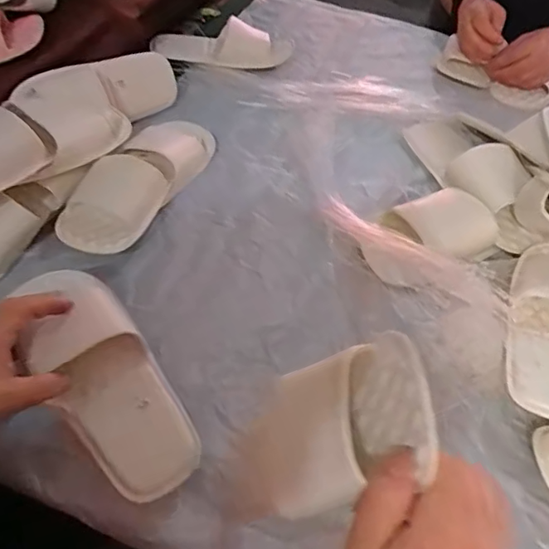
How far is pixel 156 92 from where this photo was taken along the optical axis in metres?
0.77

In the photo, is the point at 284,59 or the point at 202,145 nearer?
the point at 202,145

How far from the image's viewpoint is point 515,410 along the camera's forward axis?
526mm

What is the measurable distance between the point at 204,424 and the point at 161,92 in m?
0.48

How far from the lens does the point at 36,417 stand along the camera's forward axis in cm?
46.4

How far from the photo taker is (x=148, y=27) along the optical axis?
2.976ft

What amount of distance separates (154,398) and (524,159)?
529mm

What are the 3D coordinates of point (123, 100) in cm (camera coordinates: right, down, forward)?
(-20.7, -23.8, 74.8)

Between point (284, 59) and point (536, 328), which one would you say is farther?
point (284, 59)

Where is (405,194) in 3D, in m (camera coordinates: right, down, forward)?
(0.169, -0.103, 0.700)

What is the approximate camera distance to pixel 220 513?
0.45m

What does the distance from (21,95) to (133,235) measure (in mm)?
214

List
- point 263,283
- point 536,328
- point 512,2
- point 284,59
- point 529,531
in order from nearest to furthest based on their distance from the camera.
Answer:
point 529,531 < point 536,328 < point 263,283 < point 284,59 < point 512,2

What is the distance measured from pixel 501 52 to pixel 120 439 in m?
0.80

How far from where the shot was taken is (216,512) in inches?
17.78

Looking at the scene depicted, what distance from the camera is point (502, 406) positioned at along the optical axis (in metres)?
0.53

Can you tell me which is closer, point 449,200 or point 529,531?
point 529,531

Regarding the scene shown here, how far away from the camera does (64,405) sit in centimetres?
45.4

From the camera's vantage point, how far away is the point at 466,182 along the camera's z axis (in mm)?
710

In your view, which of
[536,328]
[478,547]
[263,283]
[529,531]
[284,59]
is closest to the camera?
[478,547]

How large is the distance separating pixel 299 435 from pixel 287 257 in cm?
32.3

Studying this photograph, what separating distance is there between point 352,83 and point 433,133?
15.0 cm

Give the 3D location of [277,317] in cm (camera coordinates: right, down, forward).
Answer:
(0.3, 4.5, 57.5)
